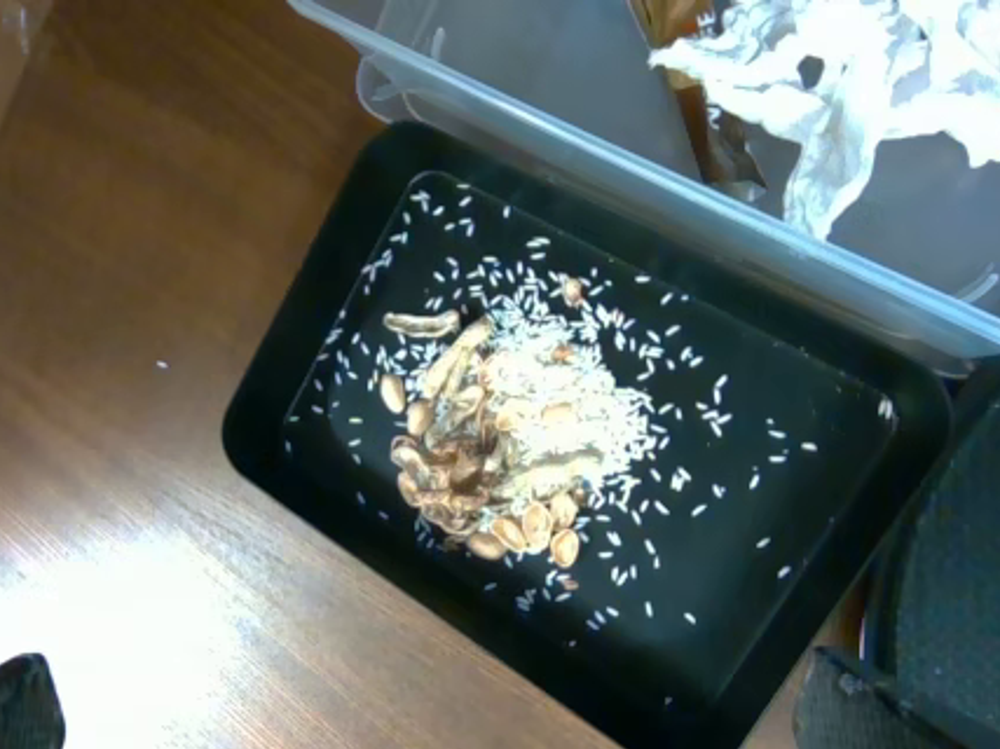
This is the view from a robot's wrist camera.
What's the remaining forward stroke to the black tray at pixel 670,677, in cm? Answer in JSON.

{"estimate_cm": 18.5}

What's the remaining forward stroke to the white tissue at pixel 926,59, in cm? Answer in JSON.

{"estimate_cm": 23.9}

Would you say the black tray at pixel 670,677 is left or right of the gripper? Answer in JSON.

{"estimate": "right"}

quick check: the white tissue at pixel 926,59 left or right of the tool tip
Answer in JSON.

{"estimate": "right"}

